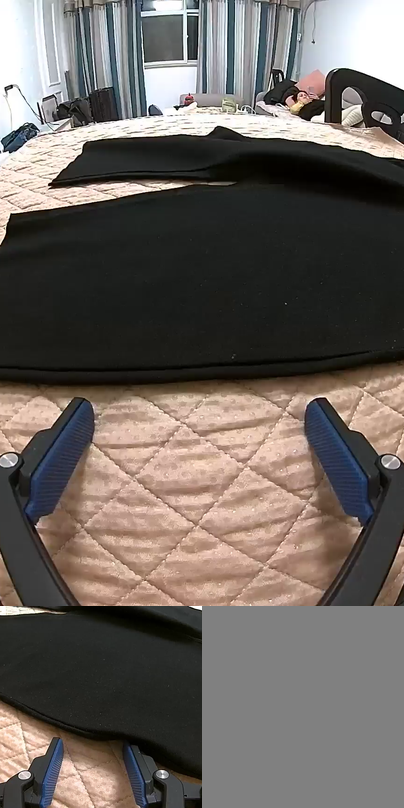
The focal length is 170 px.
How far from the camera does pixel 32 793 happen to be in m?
0.069

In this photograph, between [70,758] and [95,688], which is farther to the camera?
[95,688]

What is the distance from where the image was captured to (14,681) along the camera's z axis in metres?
0.160

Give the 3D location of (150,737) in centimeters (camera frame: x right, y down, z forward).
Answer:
(3.6, 2.3, 12.2)

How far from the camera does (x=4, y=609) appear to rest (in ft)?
1.027

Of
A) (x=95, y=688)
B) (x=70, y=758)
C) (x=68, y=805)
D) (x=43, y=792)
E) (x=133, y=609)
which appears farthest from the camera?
(x=133, y=609)

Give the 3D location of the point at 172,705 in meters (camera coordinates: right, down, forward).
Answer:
(0.063, -0.001, 0.143)

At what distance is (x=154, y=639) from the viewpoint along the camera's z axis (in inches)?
7.99

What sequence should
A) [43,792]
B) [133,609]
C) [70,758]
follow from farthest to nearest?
[133,609]
[70,758]
[43,792]

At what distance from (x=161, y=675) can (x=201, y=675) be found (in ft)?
0.170

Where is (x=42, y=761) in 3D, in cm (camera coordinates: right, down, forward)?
(-3.2, 3.1, 8.9)

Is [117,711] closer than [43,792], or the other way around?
[43,792]

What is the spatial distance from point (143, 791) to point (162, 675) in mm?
122

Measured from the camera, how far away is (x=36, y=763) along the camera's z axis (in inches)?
3.44

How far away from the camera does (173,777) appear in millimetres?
77

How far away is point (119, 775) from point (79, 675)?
0.329ft

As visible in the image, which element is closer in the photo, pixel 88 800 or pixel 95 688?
pixel 88 800

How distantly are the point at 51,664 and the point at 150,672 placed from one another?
104 mm

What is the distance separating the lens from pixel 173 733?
126 mm

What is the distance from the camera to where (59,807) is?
3.86 inches

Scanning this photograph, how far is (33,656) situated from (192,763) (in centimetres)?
19.5

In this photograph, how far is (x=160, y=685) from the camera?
0.508ft

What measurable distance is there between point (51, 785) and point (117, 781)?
0.048m
